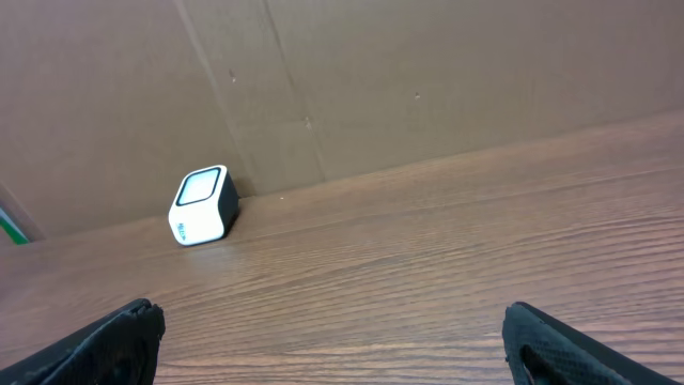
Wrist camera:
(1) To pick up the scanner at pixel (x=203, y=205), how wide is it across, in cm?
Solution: ~12.2 centimetres
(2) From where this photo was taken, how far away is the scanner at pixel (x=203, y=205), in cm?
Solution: ~55.1 centimetres
